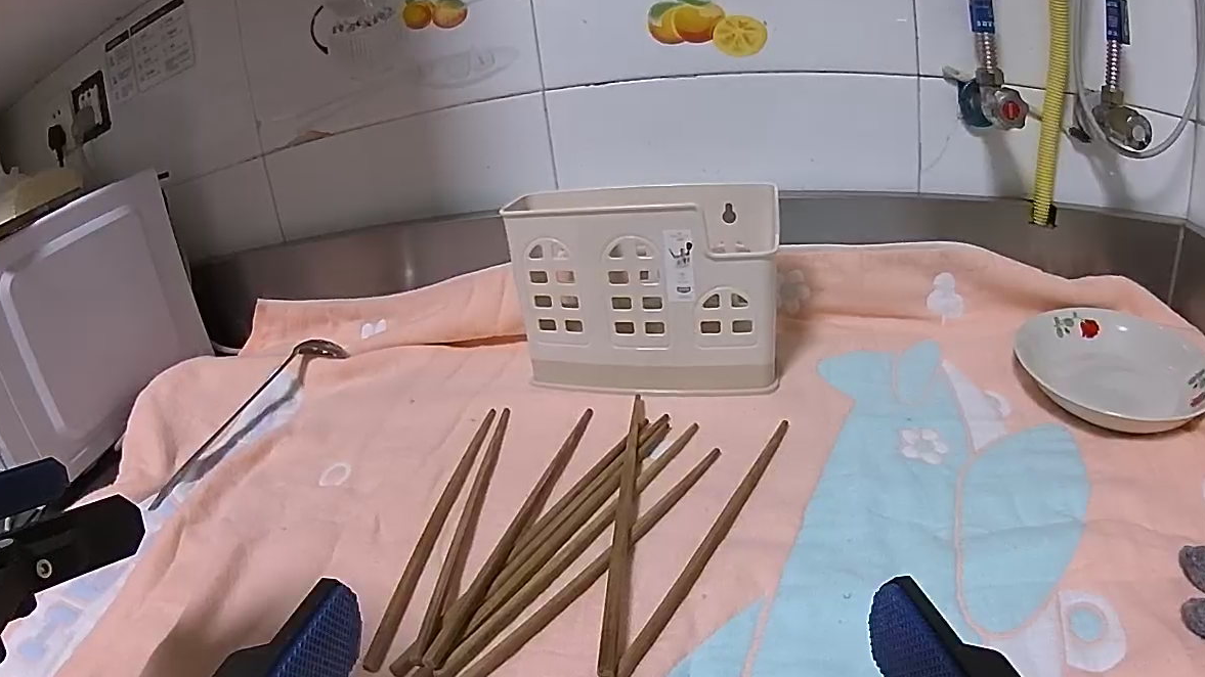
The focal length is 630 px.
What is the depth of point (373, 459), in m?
0.432
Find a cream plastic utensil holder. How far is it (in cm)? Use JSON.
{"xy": [648, 290], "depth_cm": 42.8}
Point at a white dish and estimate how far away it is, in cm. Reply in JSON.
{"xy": [1114, 369], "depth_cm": 39.5}
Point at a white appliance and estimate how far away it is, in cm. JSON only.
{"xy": [108, 267], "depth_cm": 46.8}
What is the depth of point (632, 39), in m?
0.471
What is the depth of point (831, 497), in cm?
34.5
